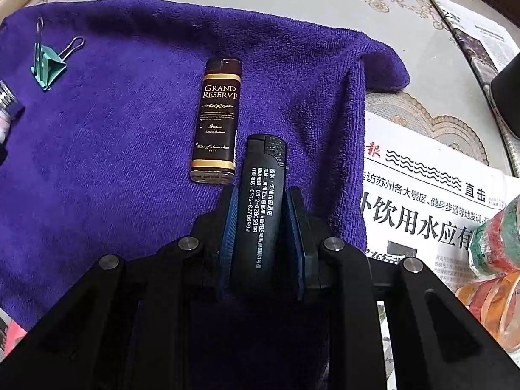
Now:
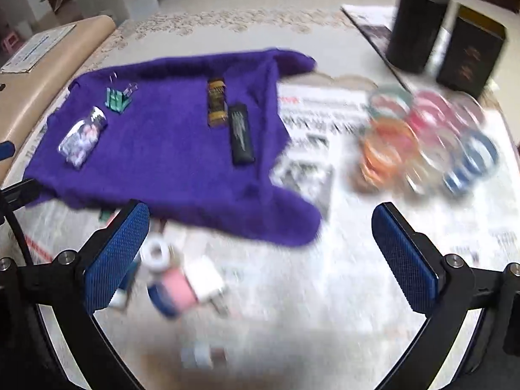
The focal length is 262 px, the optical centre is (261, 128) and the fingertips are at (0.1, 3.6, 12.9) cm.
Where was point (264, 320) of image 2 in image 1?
out of view
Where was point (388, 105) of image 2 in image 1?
out of view
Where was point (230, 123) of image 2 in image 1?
[242, 186]
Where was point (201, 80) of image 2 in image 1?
[194, 56]
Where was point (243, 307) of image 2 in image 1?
out of view
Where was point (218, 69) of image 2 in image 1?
[233, 42]
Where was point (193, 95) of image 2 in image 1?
[173, 84]
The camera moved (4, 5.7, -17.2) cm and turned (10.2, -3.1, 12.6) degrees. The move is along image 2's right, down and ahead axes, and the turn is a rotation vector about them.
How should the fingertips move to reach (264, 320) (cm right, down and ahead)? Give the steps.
Match in image 1: out of view, so can't triangulate
Estimated depth ≈ 16.7 cm
Right of the camera ≈ 0.3 cm
Down from the camera ≈ 15.2 cm
From the fingertips = (right, down, depth) − fingertips = (0.3, 15.2, 16.7) − (0.1, 3.6, 12.9) = (0.2, 11.6, 3.8) cm
Between the fingers? no
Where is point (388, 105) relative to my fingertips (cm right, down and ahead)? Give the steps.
Match in image 1: out of view, so can't triangulate
Estimated depth ≈ 22.7 cm
Right of the camera ≈ 12.0 cm
Down from the camera ≈ -2.1 cm
From the fingertips = (right, down, depth) − fingertips = (12.0, -2.1, 22.7) − (0.1, 3.6, 12.9) = (11.9, -5.7, 9.8) cm
Between the fingers? no
